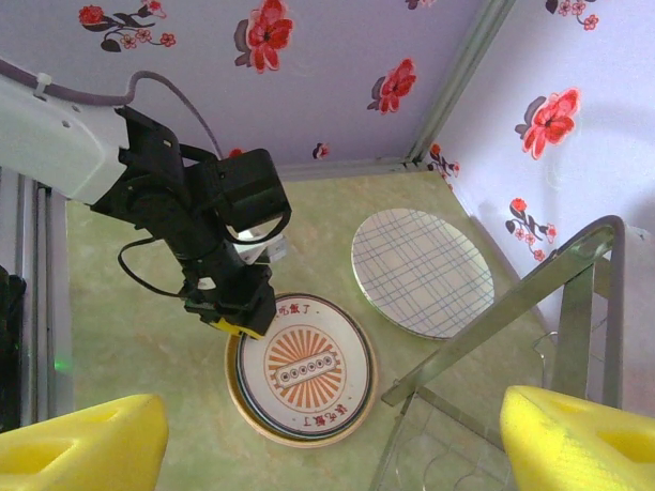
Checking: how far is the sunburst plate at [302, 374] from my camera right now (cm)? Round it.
53

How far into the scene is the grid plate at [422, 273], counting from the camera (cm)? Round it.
70

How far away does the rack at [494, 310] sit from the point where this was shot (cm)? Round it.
36

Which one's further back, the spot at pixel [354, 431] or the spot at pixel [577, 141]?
spot at pixel [577, 141]

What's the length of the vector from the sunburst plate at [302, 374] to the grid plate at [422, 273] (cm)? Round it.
28

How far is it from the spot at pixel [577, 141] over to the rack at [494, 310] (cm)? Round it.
41

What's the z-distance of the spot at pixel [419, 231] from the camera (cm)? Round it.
75

